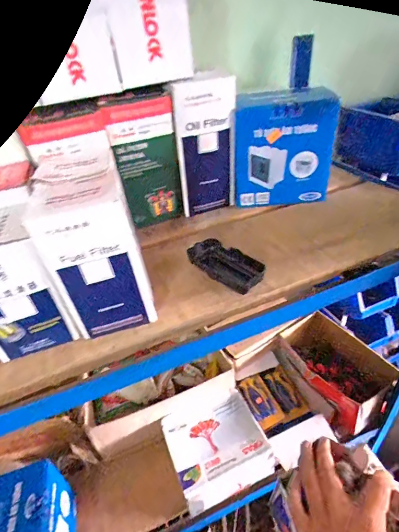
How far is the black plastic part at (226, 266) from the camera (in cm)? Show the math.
Opposite edges: (192, 245), (259, 283)
Real span ≈ 10.1 cm
Apparent span = √((259 − 192)² + (283 − 245)²) = 77 px
Focal length ≈ 330 px
Depth = focal length × real span / apparent span = 330 × 10.1 / 77 = 43.3 cm
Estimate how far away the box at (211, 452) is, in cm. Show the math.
Opposite edges: (192, 404), (237, 493)
Real span ≈ 22.2 cm
Apparent span = √((237 − 192)² + (493 − 404)²) = 100 px
Depth = focal length × real span / apparent span = 330 × 22.2 / 100 = 73.3 cm
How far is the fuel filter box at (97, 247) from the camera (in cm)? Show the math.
Opposite edges: (58, 150), (111, 333)
Real span ≈ 21.4 cm
Apparent span = √((111 − 58)² + (333 − 150)²) = 191 px
Depth = focal length × real span / apparent span = 330 × 21.4 / 191 = 37.0 cm
